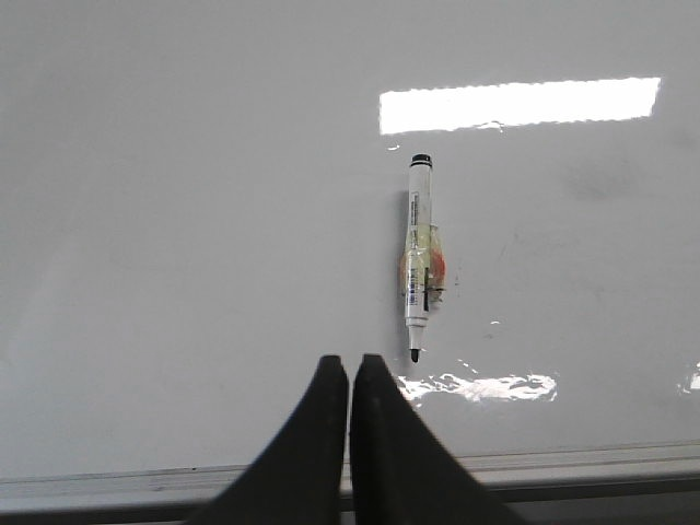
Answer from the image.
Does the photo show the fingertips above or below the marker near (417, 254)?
below
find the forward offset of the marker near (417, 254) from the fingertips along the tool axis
8.7 in
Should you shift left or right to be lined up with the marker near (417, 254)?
right
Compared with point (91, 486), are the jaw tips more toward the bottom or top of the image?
top
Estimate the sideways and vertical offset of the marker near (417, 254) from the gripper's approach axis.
right: 1.8 in; down: 2.2 in
